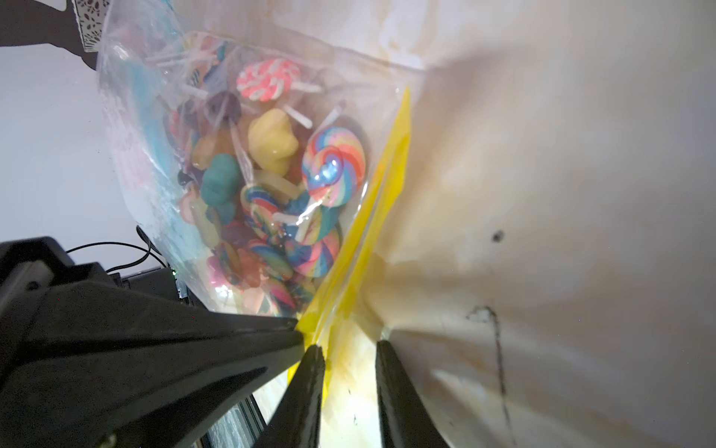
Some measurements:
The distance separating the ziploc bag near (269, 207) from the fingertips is 65 millimetres.
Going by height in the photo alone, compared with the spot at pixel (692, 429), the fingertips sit higher.
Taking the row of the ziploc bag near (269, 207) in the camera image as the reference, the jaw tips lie below it.
